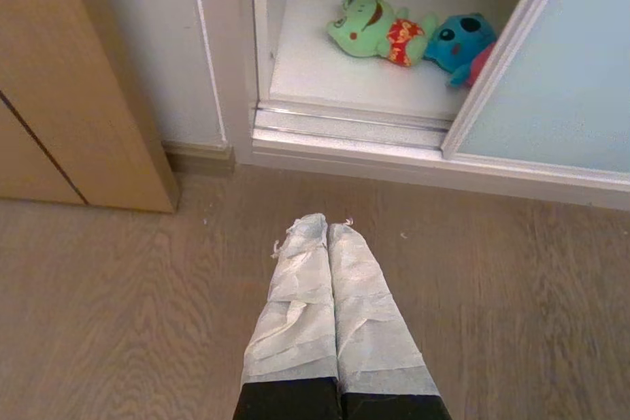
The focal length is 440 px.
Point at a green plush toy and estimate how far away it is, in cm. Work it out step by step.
Pixel: (369, 33)
Endpoints: (334, 21), (428, 40)
Apparent size = sqrt((428 - 334)**2 + (40 - 21)**2) = 96 px
Physical size ~ 18.0 cm
Depth = focal length * physical size / apparent size = 440 * 18.0 / 96 = 82.5 cm
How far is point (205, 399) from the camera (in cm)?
70.3
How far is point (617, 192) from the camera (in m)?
0.811
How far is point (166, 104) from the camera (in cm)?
71.6
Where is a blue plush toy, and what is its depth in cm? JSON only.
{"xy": [462, 36], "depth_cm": 80.1}
